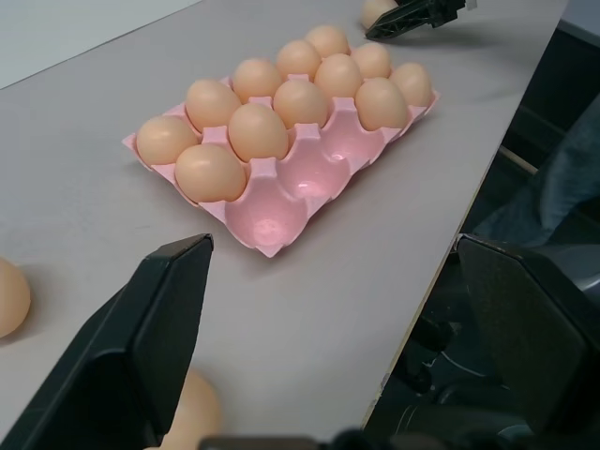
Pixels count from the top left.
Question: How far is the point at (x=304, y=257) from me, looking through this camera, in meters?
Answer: 0.24

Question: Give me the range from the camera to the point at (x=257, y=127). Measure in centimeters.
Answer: 24

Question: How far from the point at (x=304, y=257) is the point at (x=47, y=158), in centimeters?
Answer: 20

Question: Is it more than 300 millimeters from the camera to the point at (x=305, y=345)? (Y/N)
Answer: N.

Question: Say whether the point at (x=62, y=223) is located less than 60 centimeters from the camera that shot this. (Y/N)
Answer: Y.

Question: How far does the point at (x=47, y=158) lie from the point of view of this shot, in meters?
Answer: 0.27

